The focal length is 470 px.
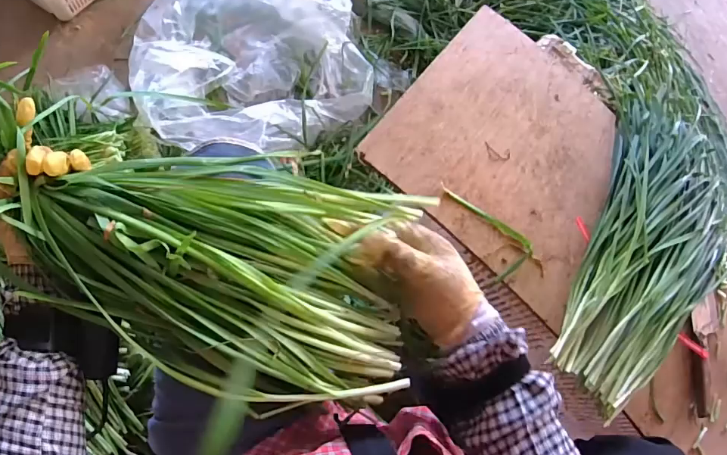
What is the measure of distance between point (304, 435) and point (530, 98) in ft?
1.689

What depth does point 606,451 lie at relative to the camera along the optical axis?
46.7cm

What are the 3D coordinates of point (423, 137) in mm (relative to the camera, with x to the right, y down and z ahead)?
(74, -107, 548)

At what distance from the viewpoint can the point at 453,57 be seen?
0.591m

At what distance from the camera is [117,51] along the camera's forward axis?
974 millimetres

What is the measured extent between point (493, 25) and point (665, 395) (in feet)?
1.874

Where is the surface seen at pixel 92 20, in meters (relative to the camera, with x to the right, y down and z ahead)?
(-0.675, -0.584, 0.998)

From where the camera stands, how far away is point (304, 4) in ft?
3.042

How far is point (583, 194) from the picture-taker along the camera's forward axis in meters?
0.584

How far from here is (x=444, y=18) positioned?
1102mm

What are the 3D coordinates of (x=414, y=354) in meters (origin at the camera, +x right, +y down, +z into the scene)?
(0.051, 0.117, 0.430)

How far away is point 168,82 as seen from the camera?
765mm

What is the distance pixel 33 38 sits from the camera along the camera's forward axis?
0.980m

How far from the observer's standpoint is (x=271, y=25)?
1.019 meters
